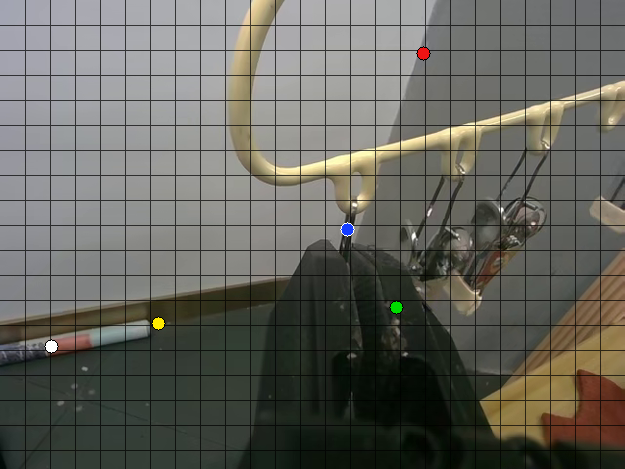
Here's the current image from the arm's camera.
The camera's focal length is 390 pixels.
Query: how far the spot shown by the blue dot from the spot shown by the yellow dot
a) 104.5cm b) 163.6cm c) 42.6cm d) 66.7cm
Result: a) 104.5cm
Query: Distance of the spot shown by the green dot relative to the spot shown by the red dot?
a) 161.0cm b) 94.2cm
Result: b) 94.2cm
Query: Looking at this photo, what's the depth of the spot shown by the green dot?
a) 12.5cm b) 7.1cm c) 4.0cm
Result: b) 7.1cm
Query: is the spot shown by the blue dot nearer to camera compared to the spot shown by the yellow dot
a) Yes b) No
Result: a) Yes
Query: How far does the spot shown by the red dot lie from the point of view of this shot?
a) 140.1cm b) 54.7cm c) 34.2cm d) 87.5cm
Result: d) 87.5cm
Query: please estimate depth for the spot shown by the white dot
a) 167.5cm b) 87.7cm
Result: b) 87.7cm
